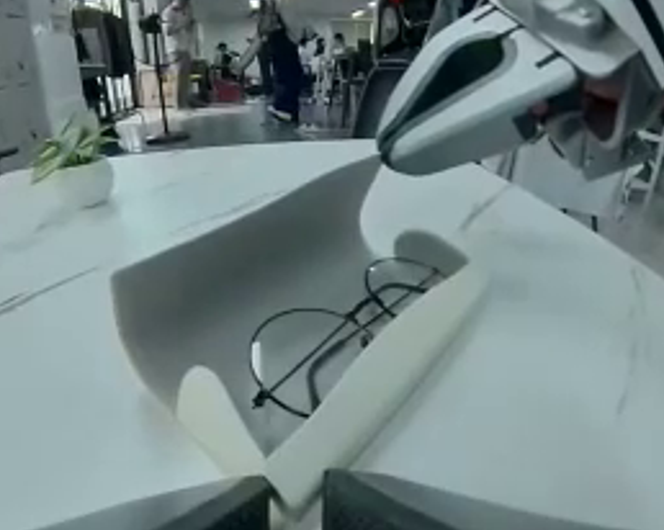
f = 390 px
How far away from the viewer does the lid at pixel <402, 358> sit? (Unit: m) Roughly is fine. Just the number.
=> 0.15
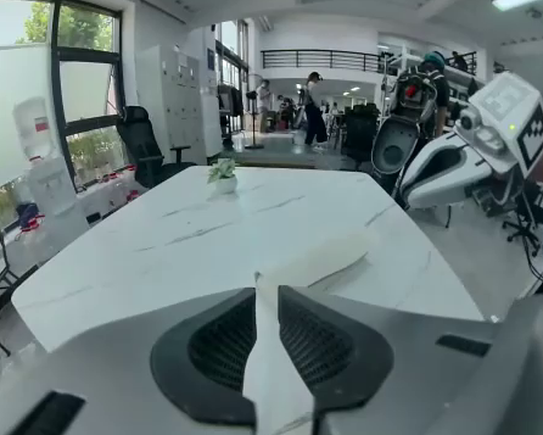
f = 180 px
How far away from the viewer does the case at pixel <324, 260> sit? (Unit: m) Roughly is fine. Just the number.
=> 0.25
